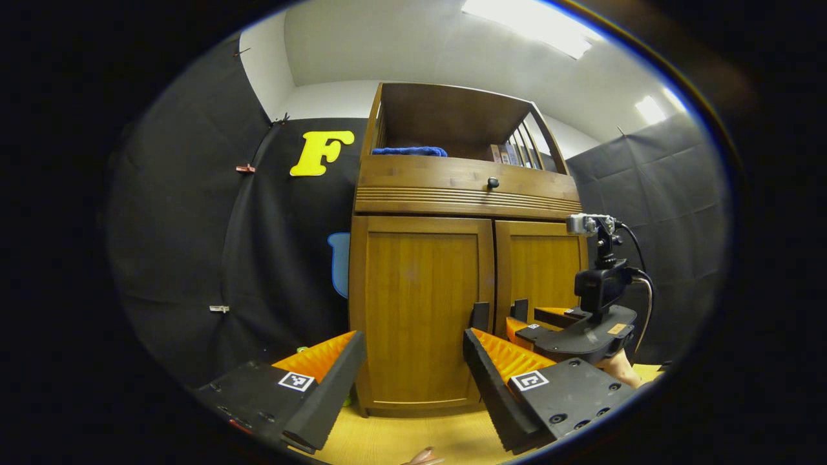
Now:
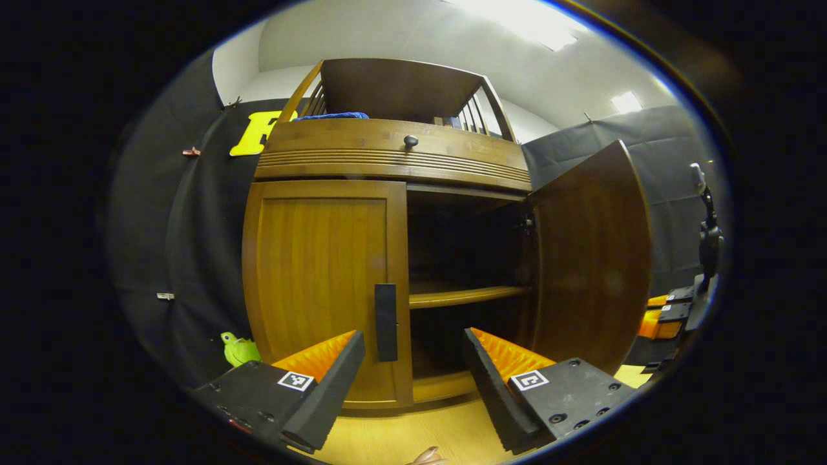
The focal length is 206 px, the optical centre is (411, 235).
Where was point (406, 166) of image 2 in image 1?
[490, 205]
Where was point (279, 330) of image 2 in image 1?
[380, 346]
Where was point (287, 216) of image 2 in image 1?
[393, 248]
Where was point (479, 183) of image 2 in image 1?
[546, 217]
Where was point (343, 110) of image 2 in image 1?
[402, 135]
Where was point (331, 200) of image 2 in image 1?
[434, 235]
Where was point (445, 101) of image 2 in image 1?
[497, 126]
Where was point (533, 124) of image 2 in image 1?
[571, 137]
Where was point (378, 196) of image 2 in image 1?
[471, 232]
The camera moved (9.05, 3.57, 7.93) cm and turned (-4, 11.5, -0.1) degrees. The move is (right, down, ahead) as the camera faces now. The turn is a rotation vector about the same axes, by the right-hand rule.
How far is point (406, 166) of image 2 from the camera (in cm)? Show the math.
Same point in image 1: (490, 205)
Lens distortion: too large to triangulate
Depth ≈ 33.3 cm
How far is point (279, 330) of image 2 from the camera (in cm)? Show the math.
Same point in image 1: (380, 346)
Lens distortion: too large to triangulate
Depth ≈ 25.9 cm
